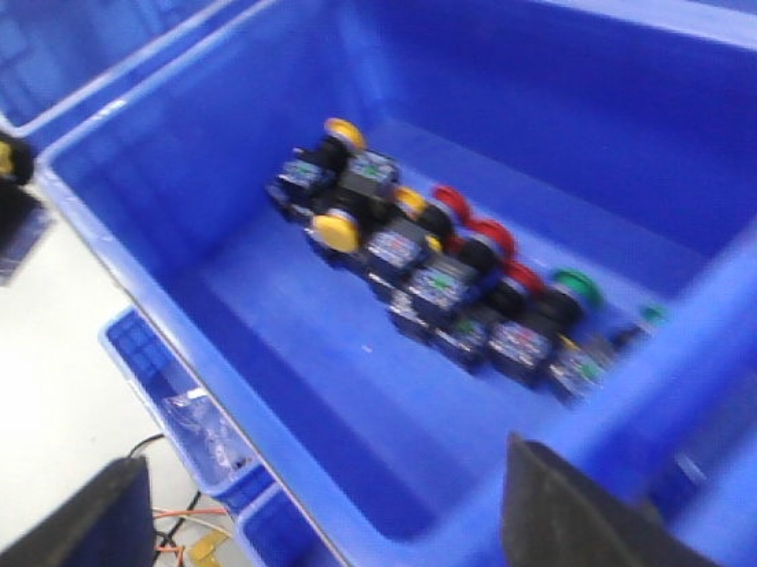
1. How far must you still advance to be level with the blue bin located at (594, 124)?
About 37.5 cm.
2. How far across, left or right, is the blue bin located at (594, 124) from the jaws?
18.2 cm to the right.
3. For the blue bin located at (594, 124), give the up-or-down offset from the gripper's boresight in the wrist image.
3.0 cm up.
